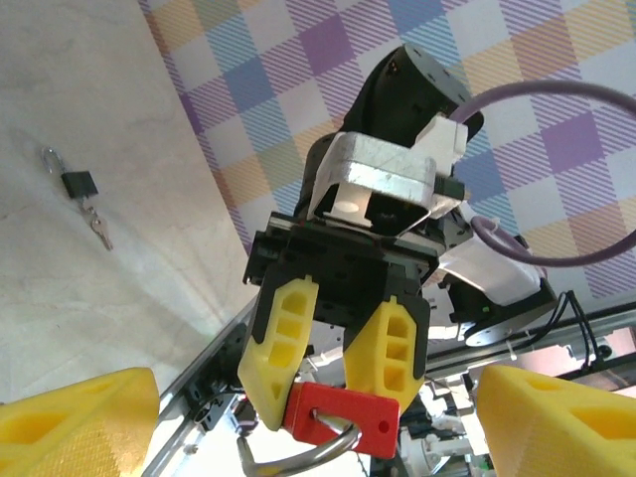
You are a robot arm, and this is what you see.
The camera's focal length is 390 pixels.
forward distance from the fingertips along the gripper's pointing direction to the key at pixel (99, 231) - 13 in
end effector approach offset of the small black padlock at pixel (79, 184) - 14 in
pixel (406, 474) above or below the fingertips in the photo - Below
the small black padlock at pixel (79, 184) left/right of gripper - Left
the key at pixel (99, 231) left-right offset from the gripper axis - 10 in left
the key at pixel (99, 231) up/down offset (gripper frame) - 5 in down
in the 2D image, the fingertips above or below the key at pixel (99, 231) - Below
